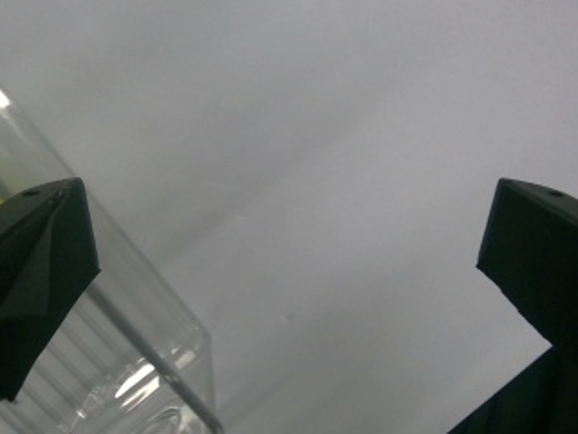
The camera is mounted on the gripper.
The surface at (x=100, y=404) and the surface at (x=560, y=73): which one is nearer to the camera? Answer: The surface at (x=100, y=404).
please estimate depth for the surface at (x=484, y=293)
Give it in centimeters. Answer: 22.0 cm.
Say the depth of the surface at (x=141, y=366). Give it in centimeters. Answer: 18.3 cm.
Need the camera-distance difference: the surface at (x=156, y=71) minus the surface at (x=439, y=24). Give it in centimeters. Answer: -2.6 cm.
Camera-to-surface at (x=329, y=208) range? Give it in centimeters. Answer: 19.5 cm.
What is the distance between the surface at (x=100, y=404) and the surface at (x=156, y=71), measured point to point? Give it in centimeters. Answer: 15.7 cm.
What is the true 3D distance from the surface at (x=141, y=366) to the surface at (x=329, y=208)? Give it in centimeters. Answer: 11.8 cm.
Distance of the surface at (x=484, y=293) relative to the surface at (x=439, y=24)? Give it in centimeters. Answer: 14.3 cm.
